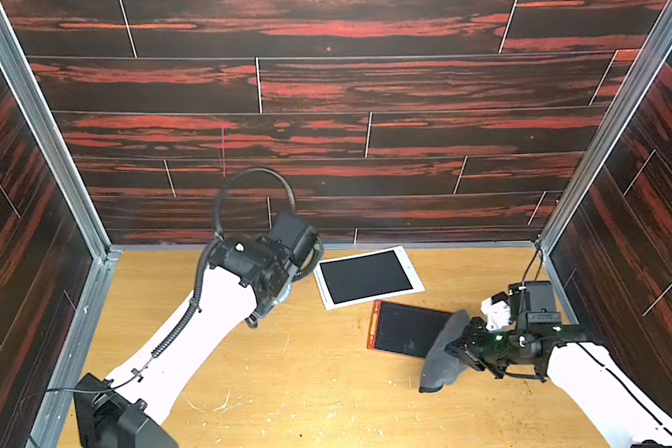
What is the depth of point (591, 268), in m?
1.063
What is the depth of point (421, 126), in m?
0.976
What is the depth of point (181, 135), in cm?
97.7
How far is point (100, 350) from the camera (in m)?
1.039
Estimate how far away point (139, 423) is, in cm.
44.3
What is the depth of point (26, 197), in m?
0.937
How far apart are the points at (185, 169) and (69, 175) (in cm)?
26.2
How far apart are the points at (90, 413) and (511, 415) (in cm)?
79.9
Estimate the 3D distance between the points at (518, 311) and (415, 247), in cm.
53.0
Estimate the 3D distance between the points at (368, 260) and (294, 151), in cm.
33.8
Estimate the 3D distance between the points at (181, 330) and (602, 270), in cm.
96.0
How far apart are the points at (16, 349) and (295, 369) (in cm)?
55.6
